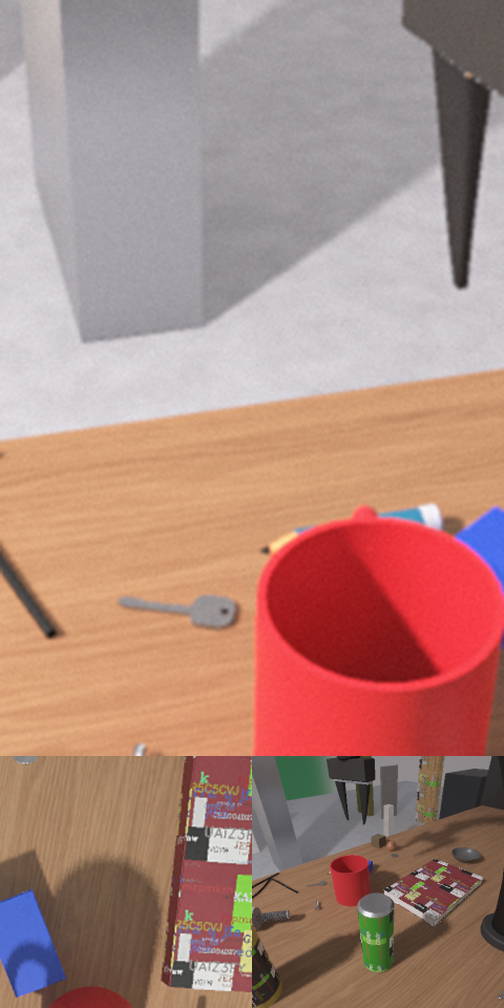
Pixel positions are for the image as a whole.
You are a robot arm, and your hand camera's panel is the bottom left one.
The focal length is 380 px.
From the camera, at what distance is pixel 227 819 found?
1.068 feet

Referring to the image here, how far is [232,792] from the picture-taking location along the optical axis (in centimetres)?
32.6

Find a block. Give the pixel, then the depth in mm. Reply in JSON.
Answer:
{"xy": [24, 943], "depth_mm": 279}

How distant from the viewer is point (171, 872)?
13.23 inches

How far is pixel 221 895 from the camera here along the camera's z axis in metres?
0.325
